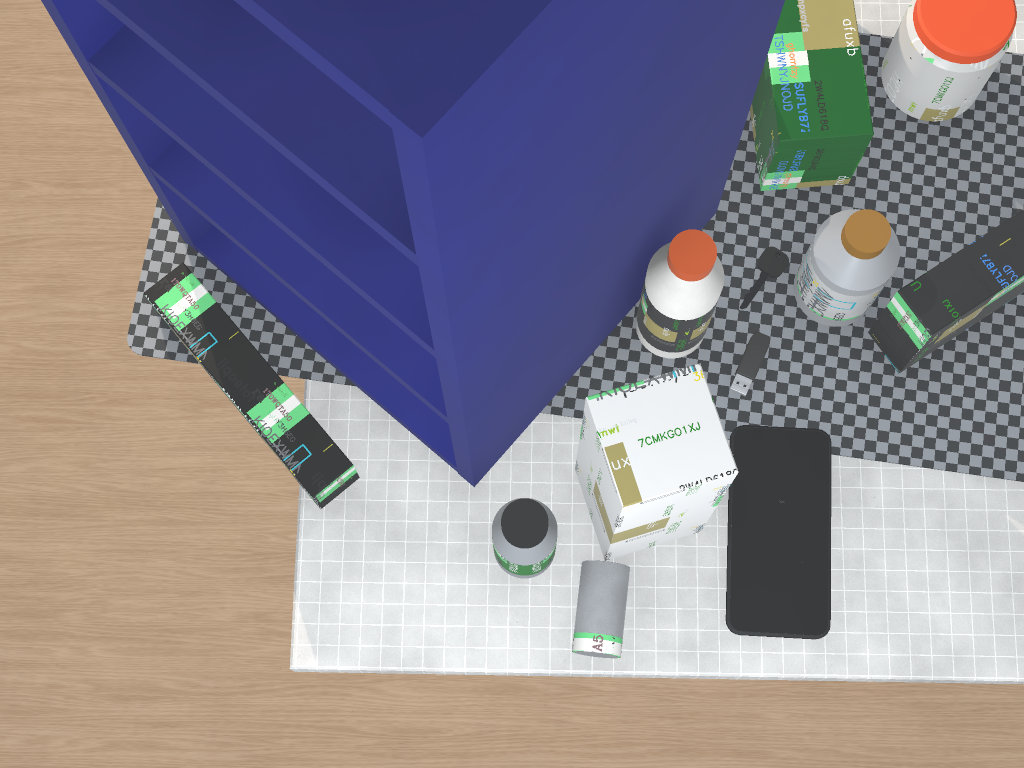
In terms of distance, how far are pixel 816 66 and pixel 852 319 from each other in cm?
17.8

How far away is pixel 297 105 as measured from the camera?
0.698 m

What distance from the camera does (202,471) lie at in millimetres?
2059

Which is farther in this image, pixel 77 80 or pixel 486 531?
pixel 77 80

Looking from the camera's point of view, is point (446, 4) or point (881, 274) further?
point (881, 274)

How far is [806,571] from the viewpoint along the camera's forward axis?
1088 millimetres

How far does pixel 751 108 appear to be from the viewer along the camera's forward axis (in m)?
1.178

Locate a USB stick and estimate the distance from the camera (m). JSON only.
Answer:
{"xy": [750, 362], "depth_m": 1.125}

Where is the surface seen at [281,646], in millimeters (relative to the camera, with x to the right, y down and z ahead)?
(-288, 328, 2000)

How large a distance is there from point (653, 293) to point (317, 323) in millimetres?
248

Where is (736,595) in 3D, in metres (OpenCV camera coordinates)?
(0.152, 0.143, 1.084)

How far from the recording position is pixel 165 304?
3.618ft

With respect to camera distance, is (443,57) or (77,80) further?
(77,80)

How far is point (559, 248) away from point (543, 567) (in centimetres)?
32.1

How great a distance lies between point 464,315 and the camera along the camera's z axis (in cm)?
75.2

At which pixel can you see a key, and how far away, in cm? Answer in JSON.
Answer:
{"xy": [767, 270], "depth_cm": 114.9}

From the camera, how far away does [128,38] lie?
86.7cm

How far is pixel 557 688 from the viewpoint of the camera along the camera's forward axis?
198.5 centimetres

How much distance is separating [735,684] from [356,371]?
3.350 feet
